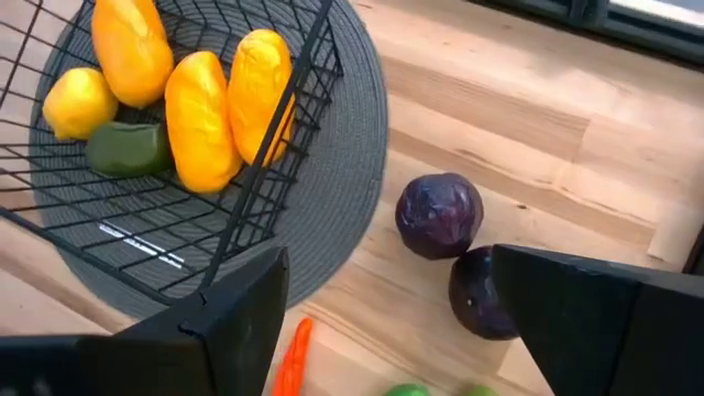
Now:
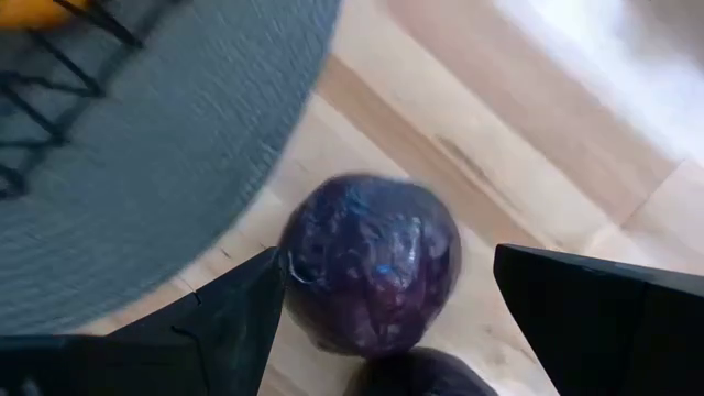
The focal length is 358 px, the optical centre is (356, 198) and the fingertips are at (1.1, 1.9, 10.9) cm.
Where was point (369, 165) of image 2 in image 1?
[424, 172]
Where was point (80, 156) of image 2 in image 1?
[292, 212]
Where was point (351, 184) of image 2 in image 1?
[419, 180]
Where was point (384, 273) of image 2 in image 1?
[443, 207]
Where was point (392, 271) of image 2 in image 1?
[445, 205]
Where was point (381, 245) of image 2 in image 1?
[439, 198]
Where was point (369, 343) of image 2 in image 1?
[446, 239]
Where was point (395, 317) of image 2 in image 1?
[452, 223]
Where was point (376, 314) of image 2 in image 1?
[446, 225]
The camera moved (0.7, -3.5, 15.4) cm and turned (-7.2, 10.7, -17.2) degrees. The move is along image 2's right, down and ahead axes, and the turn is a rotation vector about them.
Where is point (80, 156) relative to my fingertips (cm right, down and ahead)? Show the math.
Match in image 1: (292, 212)
Lens distortion: small
With the camera's turn undone = (292, 212) rotated by (7.2, -10.7, 17.2) degrees = (226, 136)
Shift in x = 226 − 80 = 146 px
Pixels from centre = 226 − 356 = -130 px
Depth = (focal length × move right − pixels from centre × move ahead) ÷ shift = (358 × 0.7 − (-130) × 15.4) ÷ 146 = (250.6 − (-2002)) ÷ 146 = 2252.6 ÷ 146 = 15.4 cm
Right of the camera ≈ -12.1 cm
Down from the camera ≈ -1.8 cm
From the fingertips = (right, down, depth) − fingertips = (-12.1, -1.8, 15.4) − (1.1, 1.9, 10.9) = (-13.2, -3.7, 4.5) cm
Would closing now pinch that exact spot? no
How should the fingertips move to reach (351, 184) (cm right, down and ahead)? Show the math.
Match in image 1: (419, 180)
Lens distortion: small
With the camera's turn undone = (419, 180) rotated by (7.2, -10.7, 17.2) degrees = (362, 145)
Shift in y = 145 − 184 = -39 px
Pixels from centre = 145 − 198 = -53 px
Depth = (focal length × move down − pixels from centre × move ahead) ÷ shift = (358 × (-3.5) − (-53) × 15.4) ÷ (-39) = (-1253 − (-816.2)) ÷ (-39) = -436.8 ÷ (-39) = 11.2 cm
Right of the camera = (x − centre x) × depth ÷ focal length = (351 − 356) × 11.2 ÷ 358 = -0.2 cm
Down from the camera = (y − centre y) × depth ÷ focal length = (184 − 198) × 11.2 ÷ 358 = -0.4 cm
From the fingertips = (right, down, depth) − fingertips = (-0.2, -0.4, 11.2) − (1.1, 1.9, 10.9) = (-1.3, -2.3, 0.3) cm
Would closing now pinch that exact spot? no
